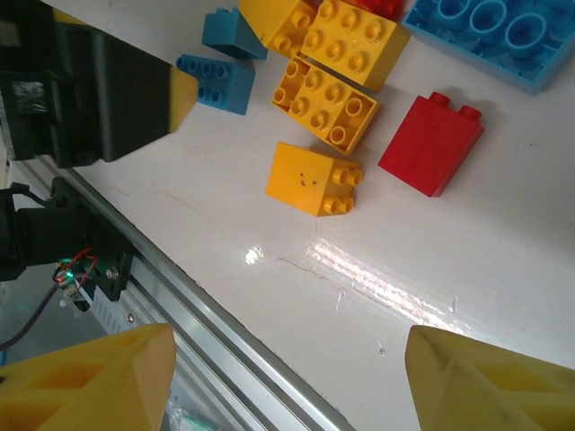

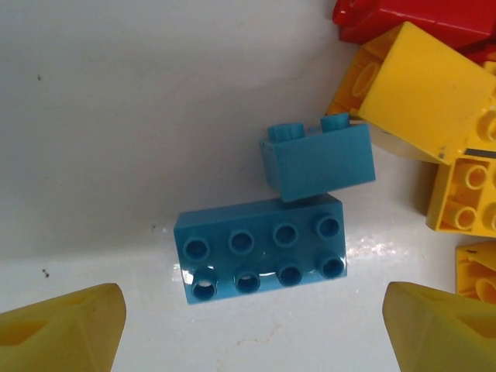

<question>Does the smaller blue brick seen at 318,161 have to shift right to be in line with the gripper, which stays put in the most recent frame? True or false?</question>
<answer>False.</answer>
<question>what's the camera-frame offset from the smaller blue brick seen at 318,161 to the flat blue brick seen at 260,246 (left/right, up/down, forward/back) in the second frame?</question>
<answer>Left by 1.8 cm, down by 3.0 cm, forward by 1.5 cm.</answer>
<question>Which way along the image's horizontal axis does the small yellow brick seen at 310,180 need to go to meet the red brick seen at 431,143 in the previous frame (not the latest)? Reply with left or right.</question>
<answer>Right.</answer>
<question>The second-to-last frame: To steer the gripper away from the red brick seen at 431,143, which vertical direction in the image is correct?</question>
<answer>Down.</answer>
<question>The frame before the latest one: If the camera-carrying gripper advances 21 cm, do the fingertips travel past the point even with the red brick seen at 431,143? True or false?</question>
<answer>True.</answer>
